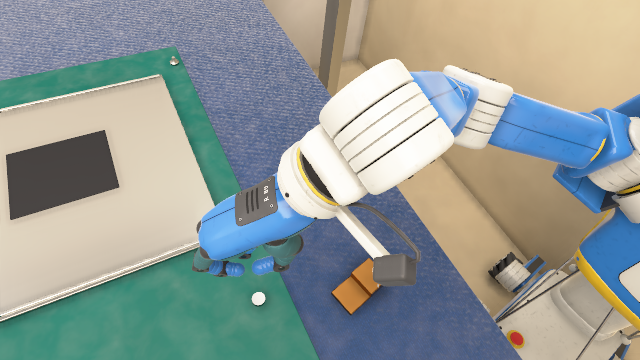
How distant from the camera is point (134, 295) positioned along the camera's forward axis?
631 mm

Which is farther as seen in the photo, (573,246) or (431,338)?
(573,246)

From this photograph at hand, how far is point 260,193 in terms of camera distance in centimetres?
31.0

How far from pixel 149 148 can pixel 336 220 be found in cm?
41.3

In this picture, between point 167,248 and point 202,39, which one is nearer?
point 167,248

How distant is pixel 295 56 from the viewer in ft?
3.427

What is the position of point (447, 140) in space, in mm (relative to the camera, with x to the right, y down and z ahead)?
(80, -25, 243)

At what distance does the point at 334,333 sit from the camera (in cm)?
62.9

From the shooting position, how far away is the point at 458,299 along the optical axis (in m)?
0.683

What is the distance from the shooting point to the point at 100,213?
703mm

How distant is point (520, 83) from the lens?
1335 mm

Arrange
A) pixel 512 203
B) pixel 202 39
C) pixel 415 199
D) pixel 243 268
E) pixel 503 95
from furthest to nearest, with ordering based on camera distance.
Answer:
1. pixel 415 199
2. pixel 512 203
3. pixel 202 39
4. pixel 503 95
5. pixel 243 268

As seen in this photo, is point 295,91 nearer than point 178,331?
No

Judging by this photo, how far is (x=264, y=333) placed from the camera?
61.5cm

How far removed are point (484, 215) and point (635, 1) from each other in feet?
3.049

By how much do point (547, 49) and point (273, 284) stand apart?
1.125 meters

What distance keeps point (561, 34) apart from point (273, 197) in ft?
4.025

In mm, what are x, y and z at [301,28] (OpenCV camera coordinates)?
(-91, -744, 1904)

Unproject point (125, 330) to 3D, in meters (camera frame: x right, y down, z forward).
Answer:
(-0.300, 0.232, 0.599)

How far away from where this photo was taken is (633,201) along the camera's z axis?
2.033ft

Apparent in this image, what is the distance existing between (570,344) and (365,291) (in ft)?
2.446

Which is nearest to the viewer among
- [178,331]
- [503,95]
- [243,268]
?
[243,268]

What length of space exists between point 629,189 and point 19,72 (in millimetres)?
1269
